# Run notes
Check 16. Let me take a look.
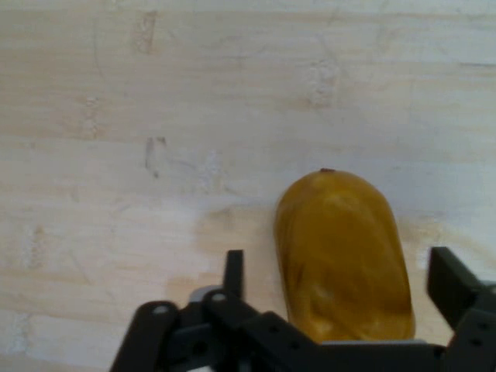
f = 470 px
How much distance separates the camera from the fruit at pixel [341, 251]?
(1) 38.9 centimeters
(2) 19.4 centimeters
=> 2
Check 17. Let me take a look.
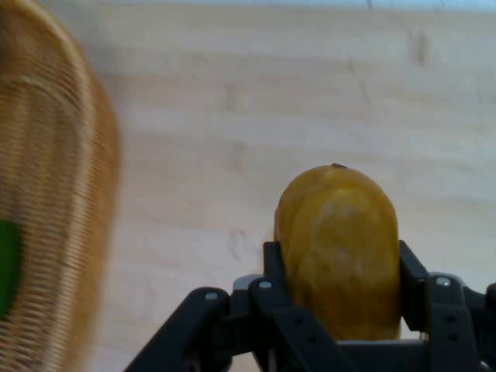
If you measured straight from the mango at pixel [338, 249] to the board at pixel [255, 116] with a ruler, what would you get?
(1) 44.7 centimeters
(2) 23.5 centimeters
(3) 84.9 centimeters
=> 2
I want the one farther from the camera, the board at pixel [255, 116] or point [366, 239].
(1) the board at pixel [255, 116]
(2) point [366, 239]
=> 1
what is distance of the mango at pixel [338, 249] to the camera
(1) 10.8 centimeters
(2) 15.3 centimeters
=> 2
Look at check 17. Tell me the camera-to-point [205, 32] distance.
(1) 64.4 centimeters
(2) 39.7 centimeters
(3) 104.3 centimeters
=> 2
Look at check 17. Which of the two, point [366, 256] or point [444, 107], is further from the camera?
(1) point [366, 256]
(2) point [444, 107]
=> 2
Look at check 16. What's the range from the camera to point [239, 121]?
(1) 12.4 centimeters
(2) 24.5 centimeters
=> 2
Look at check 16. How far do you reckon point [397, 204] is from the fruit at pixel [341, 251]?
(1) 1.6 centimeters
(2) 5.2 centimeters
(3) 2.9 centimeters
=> 2
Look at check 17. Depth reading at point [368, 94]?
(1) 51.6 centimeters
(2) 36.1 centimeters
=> 2
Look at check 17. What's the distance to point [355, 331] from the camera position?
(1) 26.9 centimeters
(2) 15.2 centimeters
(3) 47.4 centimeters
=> 2
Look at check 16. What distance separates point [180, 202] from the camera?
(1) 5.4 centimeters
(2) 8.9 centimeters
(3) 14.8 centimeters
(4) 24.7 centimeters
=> 4
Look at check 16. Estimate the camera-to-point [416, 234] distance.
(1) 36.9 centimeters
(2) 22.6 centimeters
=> 2
